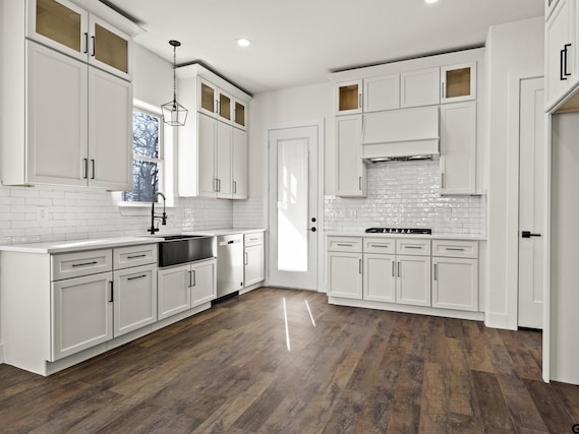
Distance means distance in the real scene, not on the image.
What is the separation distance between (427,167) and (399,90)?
1005 mm

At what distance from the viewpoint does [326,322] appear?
384cm

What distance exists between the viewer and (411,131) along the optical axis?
167 inches

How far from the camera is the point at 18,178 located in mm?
2755

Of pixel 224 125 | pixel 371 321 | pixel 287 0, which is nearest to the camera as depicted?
pixel 287 0

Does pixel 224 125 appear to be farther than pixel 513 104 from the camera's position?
Yes

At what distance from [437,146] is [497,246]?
127 centimetres

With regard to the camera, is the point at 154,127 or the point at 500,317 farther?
the point at 154,127

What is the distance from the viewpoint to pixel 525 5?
326 cm

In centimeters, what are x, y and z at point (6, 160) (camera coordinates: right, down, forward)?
(-216, -44, 284)

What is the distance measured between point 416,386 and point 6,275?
314 cm

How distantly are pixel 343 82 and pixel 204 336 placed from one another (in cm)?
347

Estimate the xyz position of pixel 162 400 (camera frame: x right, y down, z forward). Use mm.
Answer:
(-788, 1143, 2281)

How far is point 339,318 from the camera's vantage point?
157 inches

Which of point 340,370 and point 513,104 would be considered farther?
point 513,104

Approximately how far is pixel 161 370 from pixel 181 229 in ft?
7.46

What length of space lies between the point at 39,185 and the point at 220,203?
2730 millimetres

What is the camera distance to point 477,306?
3.84 metres

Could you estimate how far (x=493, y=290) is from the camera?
3.66 metres

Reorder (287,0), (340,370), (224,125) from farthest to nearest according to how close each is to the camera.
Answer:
(224,125) > (287,0) > (340,370)

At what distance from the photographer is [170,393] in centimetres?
237

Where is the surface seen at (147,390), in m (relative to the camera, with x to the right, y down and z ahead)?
(-0.93, 1.14, 2.41)

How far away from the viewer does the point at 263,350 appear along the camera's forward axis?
3096 mm
